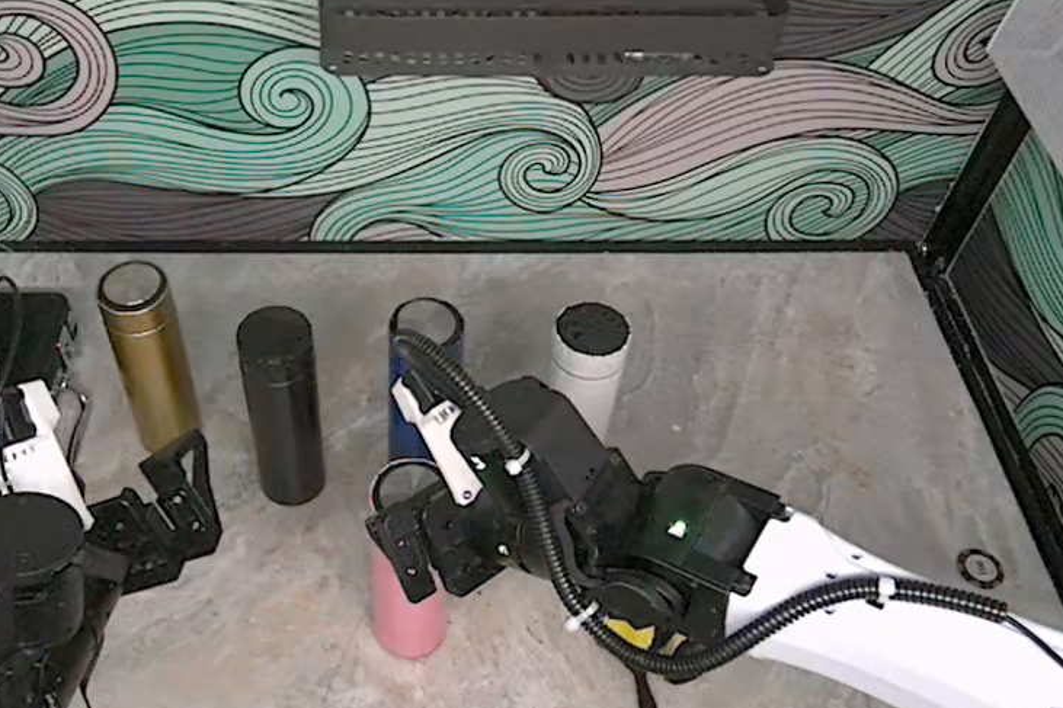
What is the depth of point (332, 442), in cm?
106.3
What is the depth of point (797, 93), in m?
1.119
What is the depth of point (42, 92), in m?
1.123
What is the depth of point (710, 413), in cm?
109.1
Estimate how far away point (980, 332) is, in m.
1.212
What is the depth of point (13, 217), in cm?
125.7
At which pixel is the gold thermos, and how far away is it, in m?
(138, 307), 0.894 m
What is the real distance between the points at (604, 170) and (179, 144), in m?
0.482
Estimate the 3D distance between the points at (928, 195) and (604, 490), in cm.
86.2
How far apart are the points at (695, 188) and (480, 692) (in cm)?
64.4
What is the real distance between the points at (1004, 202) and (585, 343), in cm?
62.0
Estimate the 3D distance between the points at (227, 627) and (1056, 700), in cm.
65.9
